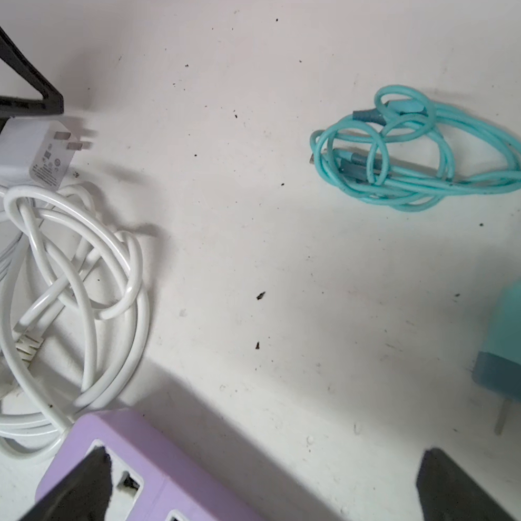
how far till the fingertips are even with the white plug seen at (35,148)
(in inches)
8.0 inches.
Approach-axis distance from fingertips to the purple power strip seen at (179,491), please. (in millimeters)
36 millimeters.
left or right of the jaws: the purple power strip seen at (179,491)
Left.
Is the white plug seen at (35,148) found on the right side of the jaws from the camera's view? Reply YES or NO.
NO.
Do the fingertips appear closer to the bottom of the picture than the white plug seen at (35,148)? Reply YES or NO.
YES.
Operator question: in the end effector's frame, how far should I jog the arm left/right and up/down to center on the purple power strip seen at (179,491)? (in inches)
1.5 inches left; 2.6 inches down.
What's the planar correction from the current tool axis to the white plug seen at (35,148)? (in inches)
6.7 inches left; 1.7 inches up.
